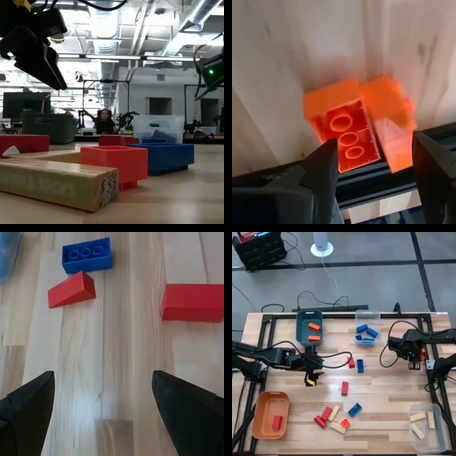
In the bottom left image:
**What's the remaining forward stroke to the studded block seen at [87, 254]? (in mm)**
186

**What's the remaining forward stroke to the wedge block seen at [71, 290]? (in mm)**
164

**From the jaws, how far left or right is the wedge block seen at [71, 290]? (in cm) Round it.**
3 left

